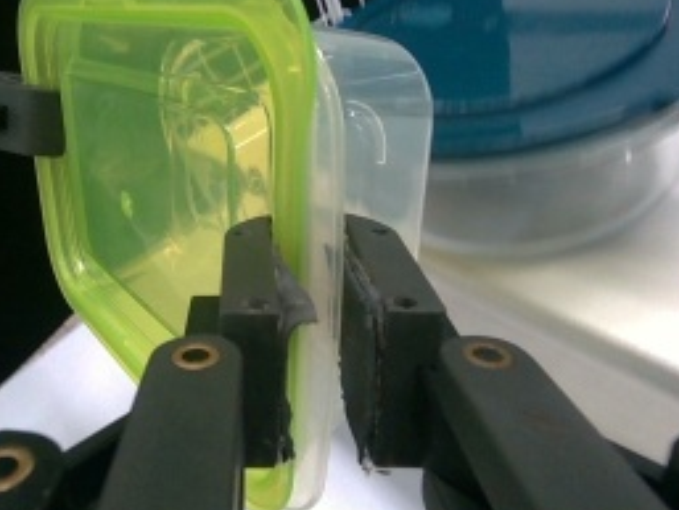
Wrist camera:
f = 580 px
From the camera, how far is the spot at pixel (558, 43)? Give it in inches.
About 8.3 inches.

Find the distance between the spot at pixel (268, 347) and the camera. Give it in inches.
About 2.9 inches.

Do you have the held box in sight? True or false?
True.

